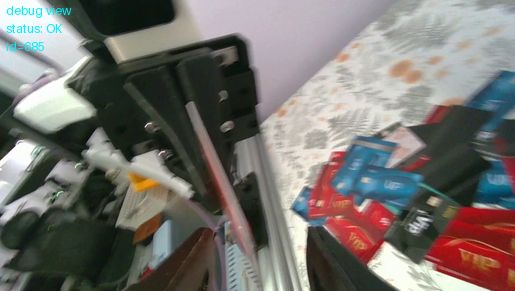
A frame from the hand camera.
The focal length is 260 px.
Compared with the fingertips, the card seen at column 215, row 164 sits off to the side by 0.8 inches to the left.
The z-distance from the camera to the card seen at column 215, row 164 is 4.3 inches.
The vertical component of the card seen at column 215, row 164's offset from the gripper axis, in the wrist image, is 0.7 inches up.
